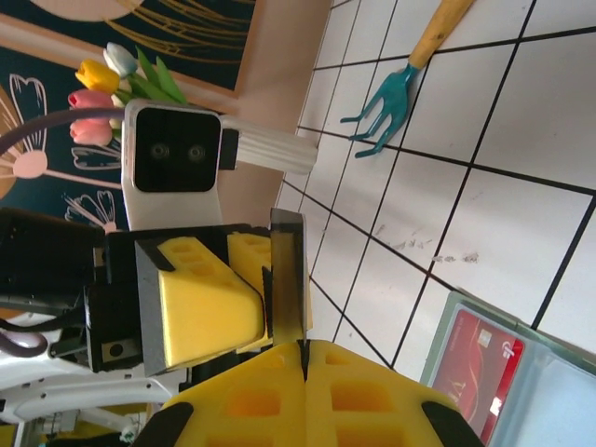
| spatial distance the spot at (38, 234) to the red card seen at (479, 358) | 29.9 cm. |
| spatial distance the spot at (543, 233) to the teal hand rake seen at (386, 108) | 22.8 cm. |
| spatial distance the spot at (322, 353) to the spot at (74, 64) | 67.8 cm. |
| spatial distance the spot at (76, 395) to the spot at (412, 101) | 48.8 cm. |
